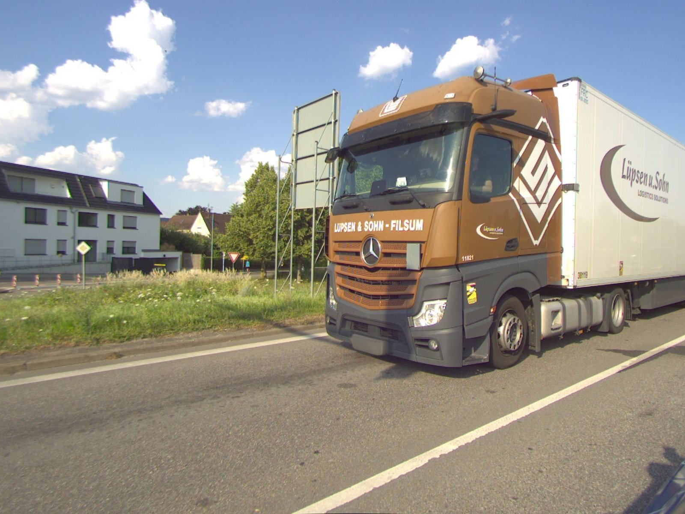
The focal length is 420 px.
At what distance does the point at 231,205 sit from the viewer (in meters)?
39.2

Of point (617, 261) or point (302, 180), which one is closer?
point (617, 261)

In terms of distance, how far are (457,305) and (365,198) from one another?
1.86m

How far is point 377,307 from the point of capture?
17.5ft

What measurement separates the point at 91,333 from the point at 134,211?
51.0 m

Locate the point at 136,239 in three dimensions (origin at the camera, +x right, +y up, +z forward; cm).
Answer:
(-2516, 211, 5281)

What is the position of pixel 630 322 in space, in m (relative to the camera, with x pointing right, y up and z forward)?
(5.88, -1.28, 8.51)

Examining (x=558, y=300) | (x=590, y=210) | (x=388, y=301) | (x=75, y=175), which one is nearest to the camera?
(x=388, y=301)

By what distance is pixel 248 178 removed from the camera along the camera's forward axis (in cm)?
4053

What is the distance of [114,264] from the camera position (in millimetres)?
47850

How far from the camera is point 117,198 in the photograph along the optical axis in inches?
1991

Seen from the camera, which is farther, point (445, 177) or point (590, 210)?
point (590, 210)

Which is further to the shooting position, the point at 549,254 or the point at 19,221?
the point at 19,221

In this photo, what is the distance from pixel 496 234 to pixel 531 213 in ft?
2.84

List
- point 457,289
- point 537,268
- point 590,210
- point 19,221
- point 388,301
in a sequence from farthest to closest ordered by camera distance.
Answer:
point 19,221, point 590,210, point 537,268, point 388,301, point 457,289

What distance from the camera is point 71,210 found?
45.1 m

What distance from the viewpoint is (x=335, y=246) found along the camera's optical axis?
20.0ft

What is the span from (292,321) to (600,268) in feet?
17.6

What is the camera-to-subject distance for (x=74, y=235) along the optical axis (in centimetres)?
4566

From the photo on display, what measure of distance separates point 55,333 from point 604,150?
899cm

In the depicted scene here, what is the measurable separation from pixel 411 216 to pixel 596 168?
3691 millimetres

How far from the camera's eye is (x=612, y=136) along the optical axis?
6952 millimetres

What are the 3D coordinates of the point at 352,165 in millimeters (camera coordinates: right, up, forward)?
(160, 1322, 6410)
